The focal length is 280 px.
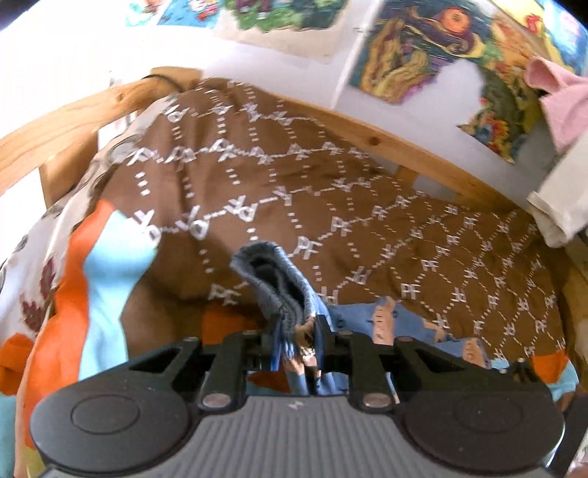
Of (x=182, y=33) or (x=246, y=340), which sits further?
(x=182, y=33)

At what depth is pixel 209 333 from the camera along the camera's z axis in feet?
0.736

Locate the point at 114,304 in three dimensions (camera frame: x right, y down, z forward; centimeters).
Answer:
(-13.0, 3.5, 15.9)

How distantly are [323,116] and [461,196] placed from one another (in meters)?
0.391

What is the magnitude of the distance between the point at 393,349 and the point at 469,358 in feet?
1.145

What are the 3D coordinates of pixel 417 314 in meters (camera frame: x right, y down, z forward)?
(0.186, 0.093, 0.385)

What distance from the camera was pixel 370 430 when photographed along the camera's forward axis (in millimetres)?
48

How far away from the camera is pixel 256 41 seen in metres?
0.422

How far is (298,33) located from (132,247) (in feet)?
1.686

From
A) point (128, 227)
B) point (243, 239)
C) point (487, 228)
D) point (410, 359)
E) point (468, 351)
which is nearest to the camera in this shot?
point (410, 359)

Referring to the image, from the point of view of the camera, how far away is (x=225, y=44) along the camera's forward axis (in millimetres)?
422

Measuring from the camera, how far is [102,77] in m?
0.419

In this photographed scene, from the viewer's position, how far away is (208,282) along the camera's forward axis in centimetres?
24.0

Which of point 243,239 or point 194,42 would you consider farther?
point 194,42

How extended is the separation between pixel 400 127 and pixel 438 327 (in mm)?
443

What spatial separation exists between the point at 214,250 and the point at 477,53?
69.3cm

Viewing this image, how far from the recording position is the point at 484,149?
55.4 cm

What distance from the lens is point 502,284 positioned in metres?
0.450

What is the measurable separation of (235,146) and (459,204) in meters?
0.564

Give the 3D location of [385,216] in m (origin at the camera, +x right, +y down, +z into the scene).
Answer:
(0.166, -0.072, 0.491)

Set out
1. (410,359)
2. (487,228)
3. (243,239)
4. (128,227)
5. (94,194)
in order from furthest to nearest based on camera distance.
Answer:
1. (487,228)
2. (243,239)
3. (94,194)
4. (128,227)
5. (410,359)

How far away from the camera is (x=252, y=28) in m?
0.401

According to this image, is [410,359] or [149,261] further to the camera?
[149,261]
